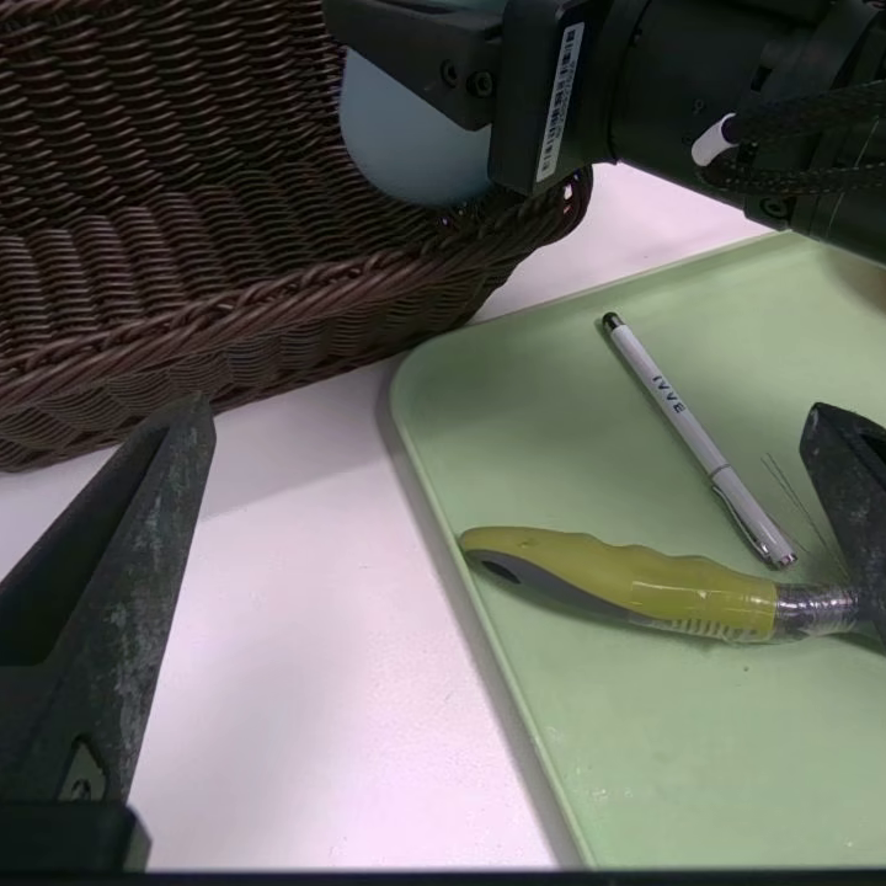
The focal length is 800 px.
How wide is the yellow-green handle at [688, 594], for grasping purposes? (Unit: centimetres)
I'd estimate 2.5 cm.
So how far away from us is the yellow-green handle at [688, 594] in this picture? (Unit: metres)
0.284 m from the camera.
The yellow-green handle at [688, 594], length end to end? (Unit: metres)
Around 0.114 m long.
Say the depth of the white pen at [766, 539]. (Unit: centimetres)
It's 31.8 cm away.
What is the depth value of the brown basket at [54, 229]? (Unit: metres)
0.393 m or so.
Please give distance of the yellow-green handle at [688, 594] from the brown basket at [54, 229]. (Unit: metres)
Somewhere around 0.343 m.
